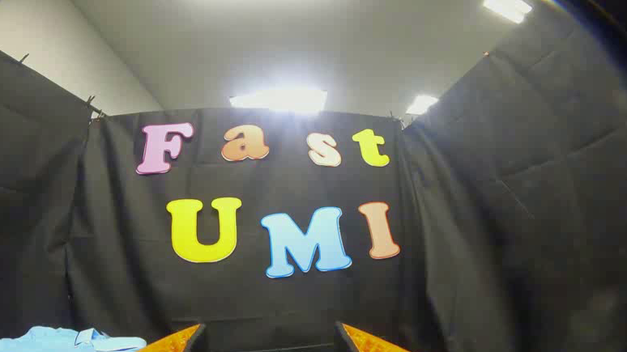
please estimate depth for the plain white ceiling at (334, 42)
2.27 m
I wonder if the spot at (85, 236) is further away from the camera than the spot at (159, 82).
No
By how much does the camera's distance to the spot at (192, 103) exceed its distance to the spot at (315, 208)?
1.73 m
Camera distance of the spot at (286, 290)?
0.92 m
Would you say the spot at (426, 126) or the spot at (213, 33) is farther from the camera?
The spot at (213, 33)
